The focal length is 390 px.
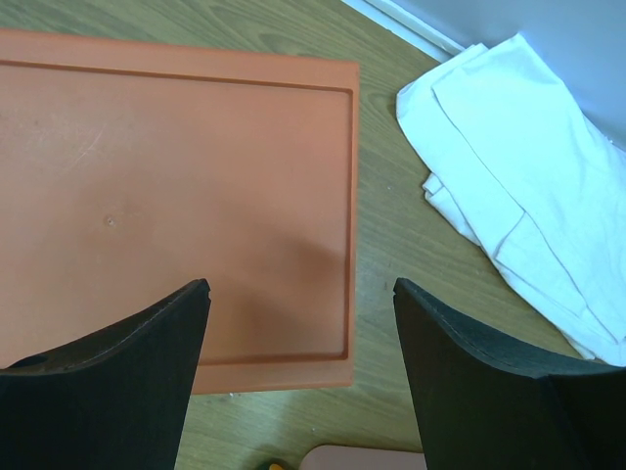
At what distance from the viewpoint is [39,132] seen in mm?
166

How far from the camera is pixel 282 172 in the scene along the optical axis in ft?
0.609

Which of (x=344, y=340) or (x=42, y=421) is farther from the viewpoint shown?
(x=344, y=340)

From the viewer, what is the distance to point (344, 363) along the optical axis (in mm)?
191

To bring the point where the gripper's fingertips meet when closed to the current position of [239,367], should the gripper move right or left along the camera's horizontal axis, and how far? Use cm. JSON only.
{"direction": "left", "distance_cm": 3.0}

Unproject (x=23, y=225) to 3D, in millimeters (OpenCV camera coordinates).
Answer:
(-128, -5, 166)

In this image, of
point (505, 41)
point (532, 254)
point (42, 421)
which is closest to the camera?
point (42, 421)

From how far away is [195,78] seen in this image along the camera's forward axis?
0.175m

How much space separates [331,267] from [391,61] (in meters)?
0.240

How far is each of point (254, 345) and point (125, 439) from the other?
102 millimetres

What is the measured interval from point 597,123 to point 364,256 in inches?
10.49

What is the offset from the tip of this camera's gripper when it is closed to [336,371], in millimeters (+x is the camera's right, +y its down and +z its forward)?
(17, 47, 42)

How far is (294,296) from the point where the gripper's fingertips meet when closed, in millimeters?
40

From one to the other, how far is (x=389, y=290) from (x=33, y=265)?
10.53 inches

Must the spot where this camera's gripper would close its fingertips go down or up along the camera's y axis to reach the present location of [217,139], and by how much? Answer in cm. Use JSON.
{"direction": "up", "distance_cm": 6.5}

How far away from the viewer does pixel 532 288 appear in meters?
0.358

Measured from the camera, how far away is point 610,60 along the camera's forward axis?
30.6 cm

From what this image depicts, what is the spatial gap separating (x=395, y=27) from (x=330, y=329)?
0.297 metres

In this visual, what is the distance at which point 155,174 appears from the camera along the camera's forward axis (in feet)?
0.575

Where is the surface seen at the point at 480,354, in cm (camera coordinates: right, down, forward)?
(3.3, 2.4, 7.7)

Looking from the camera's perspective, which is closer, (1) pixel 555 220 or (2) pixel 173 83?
(2) pixel 173 83

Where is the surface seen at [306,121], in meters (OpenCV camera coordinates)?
(-0.004, -0.056, 0.187)

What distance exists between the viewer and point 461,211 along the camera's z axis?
1.142 feet

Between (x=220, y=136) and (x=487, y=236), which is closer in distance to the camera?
(x=220, y=136)

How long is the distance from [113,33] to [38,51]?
6.61 inches

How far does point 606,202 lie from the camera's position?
0.361 metres

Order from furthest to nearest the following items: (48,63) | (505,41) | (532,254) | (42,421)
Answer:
(532,254) > (505,41) > (48,63) > (42,421)
